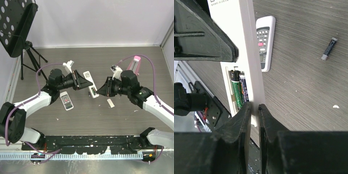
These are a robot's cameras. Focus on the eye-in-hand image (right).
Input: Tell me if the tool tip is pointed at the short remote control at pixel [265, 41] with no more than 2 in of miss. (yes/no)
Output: No.
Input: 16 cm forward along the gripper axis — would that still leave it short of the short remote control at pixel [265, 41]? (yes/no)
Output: Yes.
